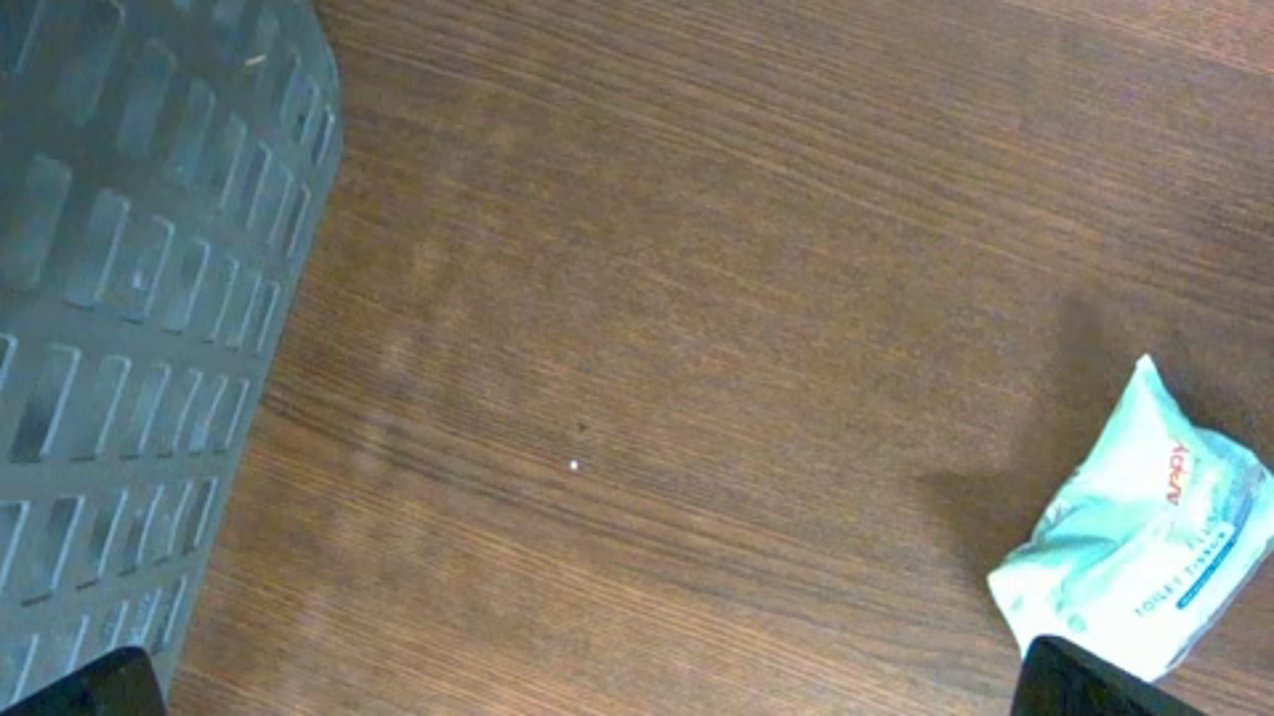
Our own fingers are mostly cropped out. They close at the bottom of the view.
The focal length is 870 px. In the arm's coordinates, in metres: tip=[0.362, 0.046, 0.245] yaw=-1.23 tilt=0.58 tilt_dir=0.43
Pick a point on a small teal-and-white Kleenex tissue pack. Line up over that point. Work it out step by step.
Small teal-and-white Kleenex tissue pack: pixel (1163, 525)
Spot straight below the gripper: (629, 547)
Offset right in the image ≈ 0.192 m
Offset up in the image ≈ 0.012 m
Image right, in the arm's axes = (cos(yaw), sin(yaw)) = (cos(-1.23), sin(-1.23)) = (0.334, -0.942)
Image up, in the arm's axes = (-sin(yaw), cos(yaw)) = (0.942, 0.334)
Move = offset right × image right + offset up × image up = 0.192 × (0.334, -0.942) + 0.012 × (0.942, 0.334) = (0.075, -0.177) m
Target = tip + move = (0.362, 0.046) + (0.075, -0.177) = (0.437, -0.131) m
Distance to move = √(0.075² + (-0.177)²) = 0.192 m
Lined up to begin with (within 0.02 m)? 0.192 ≥ 0.02, so no
